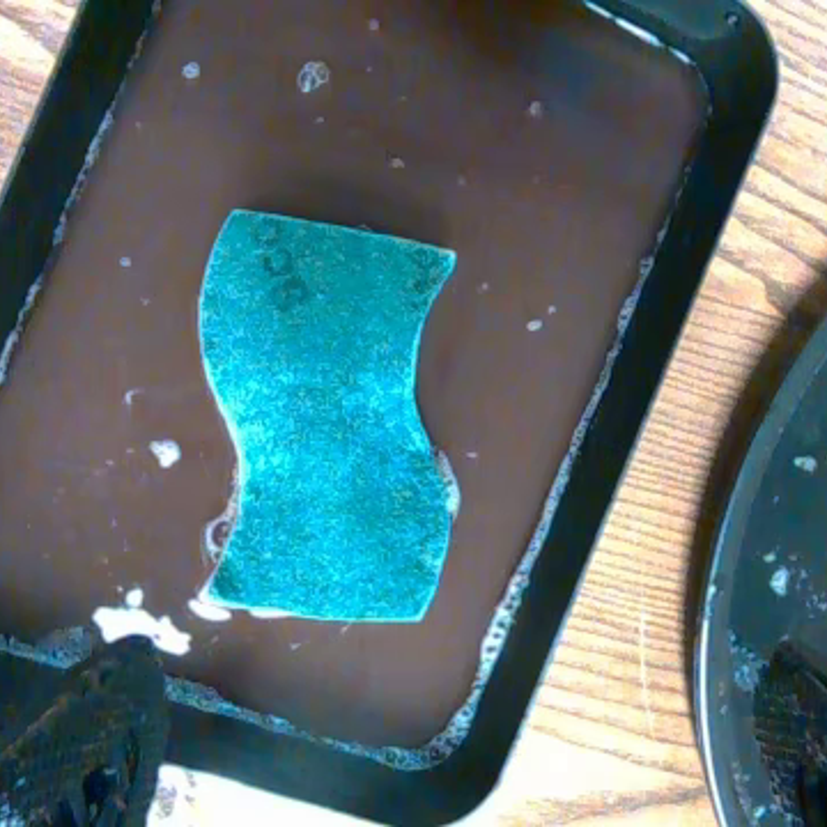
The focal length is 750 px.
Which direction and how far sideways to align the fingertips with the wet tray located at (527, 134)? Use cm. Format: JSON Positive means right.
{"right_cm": 2.1}

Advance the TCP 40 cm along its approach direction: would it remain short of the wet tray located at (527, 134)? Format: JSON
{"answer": false}

